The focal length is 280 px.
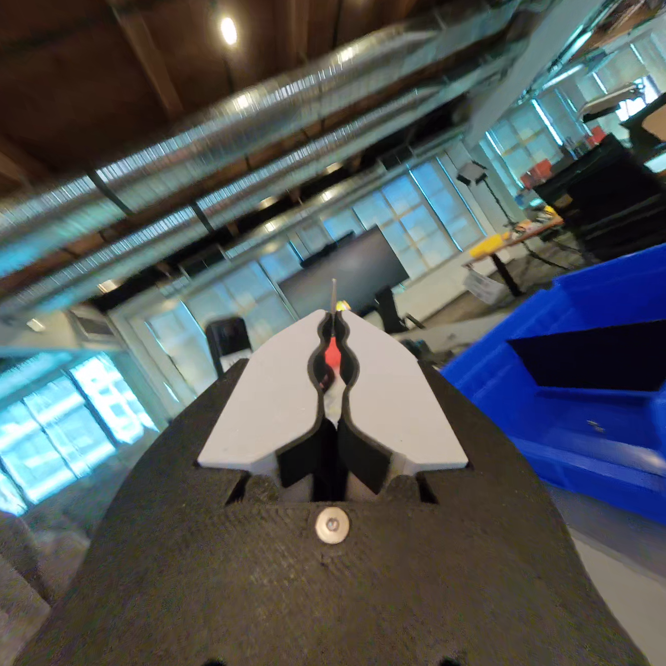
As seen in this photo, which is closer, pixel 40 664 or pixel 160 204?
pixel 40 664

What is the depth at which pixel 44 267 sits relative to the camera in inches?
130.40

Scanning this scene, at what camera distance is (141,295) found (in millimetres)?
4460

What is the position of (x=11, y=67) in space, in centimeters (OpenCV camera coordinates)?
(-205.2, -169.5, 178.6)

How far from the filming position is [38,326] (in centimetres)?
302.1

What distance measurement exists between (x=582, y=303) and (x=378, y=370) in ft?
1.531

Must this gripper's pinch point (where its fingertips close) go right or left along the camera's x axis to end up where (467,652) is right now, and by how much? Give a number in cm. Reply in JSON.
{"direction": "right", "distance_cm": 1.8}

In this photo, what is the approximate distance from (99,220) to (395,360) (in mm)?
3234

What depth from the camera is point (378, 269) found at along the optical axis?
13.104ft

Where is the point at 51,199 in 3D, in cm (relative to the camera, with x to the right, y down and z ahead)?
(-210.6, -99.9, 209.3)

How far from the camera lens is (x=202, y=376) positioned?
4.927m

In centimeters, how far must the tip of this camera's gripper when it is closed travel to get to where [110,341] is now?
514.9

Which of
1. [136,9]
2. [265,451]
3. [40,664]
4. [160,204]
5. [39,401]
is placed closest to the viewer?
[40,664]

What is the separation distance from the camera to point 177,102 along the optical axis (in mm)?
2248

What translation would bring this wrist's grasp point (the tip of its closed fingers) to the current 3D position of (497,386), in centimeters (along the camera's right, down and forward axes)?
(21.2, 7.7, 21.5)

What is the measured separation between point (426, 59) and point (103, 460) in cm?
663.9

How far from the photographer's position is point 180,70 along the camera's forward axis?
233.9cm

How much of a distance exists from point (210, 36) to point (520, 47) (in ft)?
13.889

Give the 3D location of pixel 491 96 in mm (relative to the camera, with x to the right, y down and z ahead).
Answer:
(2647, -3952, 4671)

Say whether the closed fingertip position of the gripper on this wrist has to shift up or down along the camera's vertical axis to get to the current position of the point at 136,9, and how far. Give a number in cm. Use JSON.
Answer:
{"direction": "up", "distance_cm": 176.3}

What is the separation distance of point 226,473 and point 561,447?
0.336m

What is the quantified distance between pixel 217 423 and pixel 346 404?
0.034 m

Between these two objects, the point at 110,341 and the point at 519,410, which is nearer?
the point at 519,410

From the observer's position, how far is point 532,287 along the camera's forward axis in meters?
3.394

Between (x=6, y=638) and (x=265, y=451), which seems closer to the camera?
(x=265, y=451)

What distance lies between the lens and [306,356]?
0.321ft

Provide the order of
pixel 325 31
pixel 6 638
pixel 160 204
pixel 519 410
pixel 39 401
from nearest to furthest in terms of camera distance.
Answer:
pixel 6 638
pixel 519 410
pixel 325 31
pixel 160 204
pixel 39 401
